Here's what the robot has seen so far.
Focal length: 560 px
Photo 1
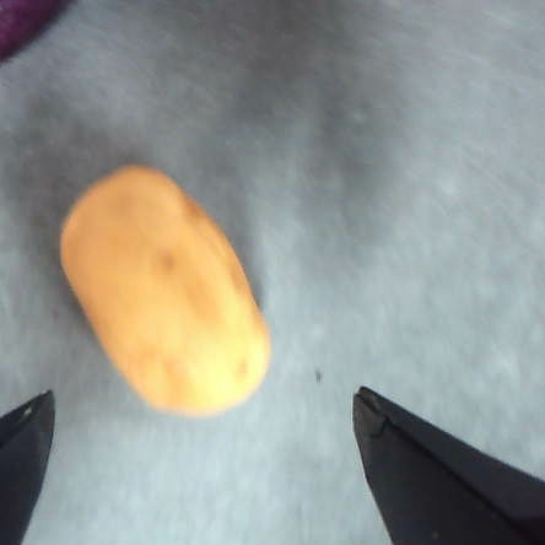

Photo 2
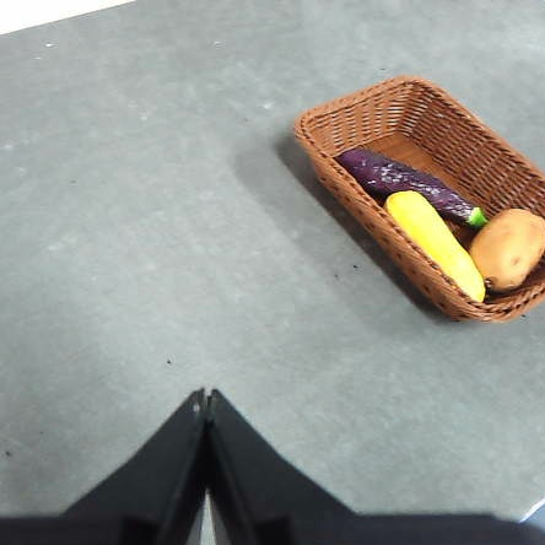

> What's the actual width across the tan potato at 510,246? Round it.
3 inches
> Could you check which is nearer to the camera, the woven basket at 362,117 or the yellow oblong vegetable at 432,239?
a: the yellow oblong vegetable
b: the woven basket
a
